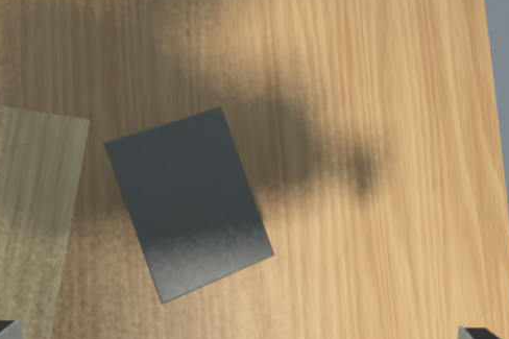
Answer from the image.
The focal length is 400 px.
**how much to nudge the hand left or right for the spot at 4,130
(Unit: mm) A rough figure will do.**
Roughly 96mm to the left for the spot at 4,130.

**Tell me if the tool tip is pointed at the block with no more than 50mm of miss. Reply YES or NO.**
YES

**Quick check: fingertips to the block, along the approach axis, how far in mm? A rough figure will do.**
Roughly 43mm.

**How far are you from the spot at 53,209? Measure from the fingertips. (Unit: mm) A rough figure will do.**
Something like 98mm.

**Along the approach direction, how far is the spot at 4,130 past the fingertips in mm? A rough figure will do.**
Roughly 57mm ahead of the tips.

